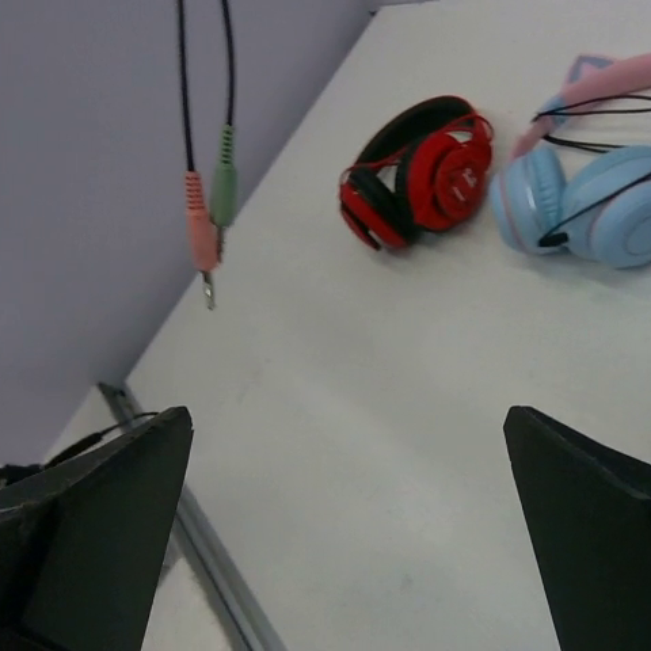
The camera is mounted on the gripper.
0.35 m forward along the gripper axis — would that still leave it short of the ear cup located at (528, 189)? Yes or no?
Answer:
no
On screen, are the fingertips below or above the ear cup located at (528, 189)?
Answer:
below
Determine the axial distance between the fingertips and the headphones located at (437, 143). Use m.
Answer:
around 0.357 m
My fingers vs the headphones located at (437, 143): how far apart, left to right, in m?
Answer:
right 0.078 m
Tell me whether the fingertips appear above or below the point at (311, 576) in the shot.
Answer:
above
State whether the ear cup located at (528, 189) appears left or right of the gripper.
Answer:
right
